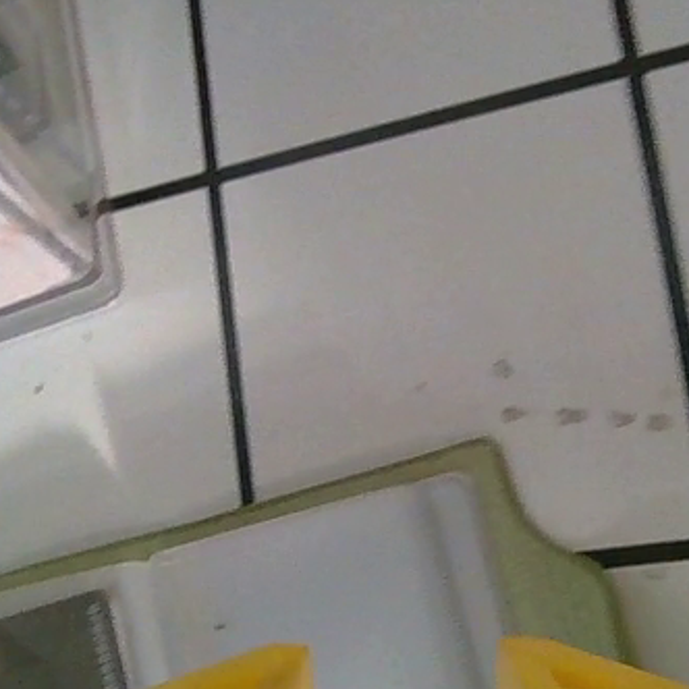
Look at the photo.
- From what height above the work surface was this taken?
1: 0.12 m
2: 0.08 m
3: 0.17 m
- 3
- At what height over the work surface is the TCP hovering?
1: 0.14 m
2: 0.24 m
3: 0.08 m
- 3
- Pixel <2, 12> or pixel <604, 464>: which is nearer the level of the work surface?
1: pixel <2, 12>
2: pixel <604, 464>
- 2
